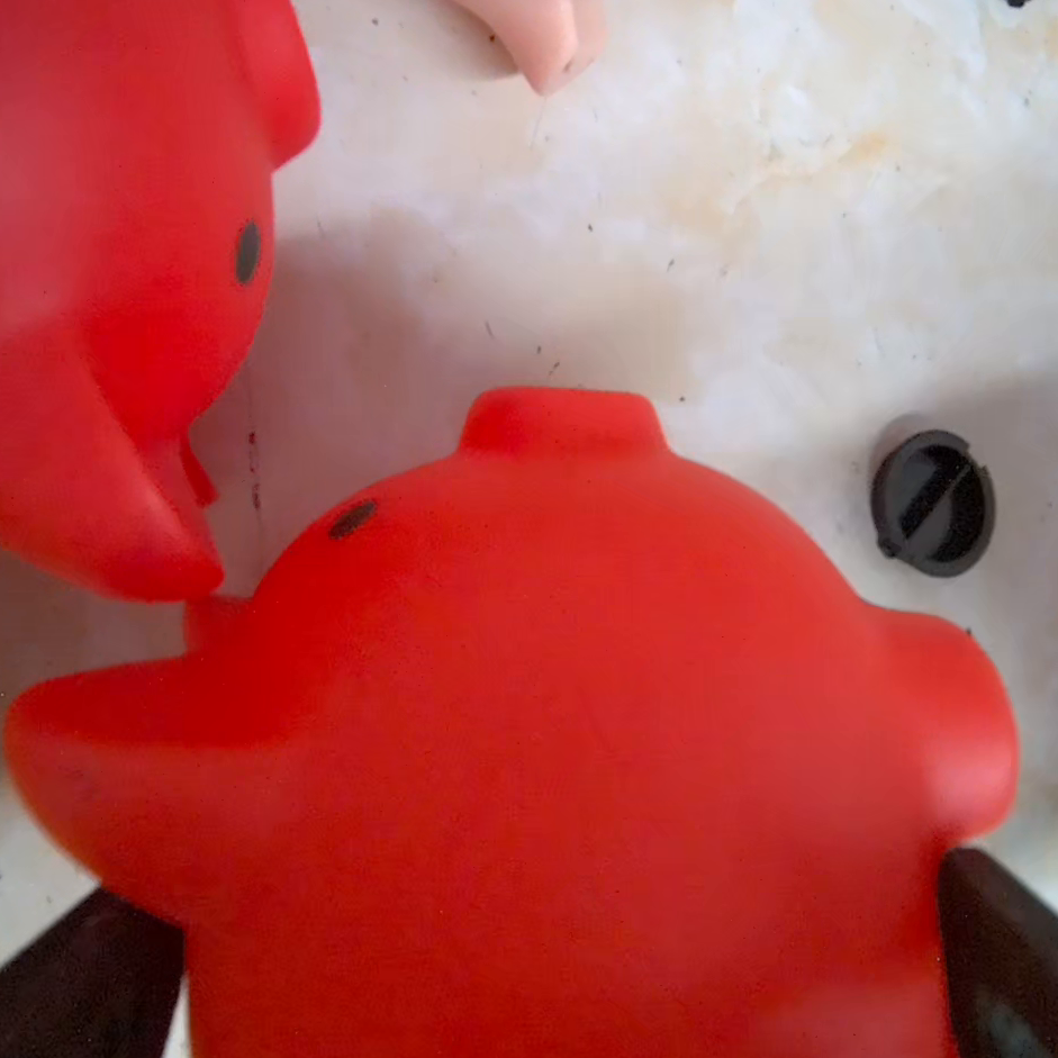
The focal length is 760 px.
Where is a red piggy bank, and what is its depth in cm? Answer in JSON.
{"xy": [537, 799], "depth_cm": 7.3}
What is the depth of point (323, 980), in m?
0.07
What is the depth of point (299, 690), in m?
0.08
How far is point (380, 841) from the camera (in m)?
0.07
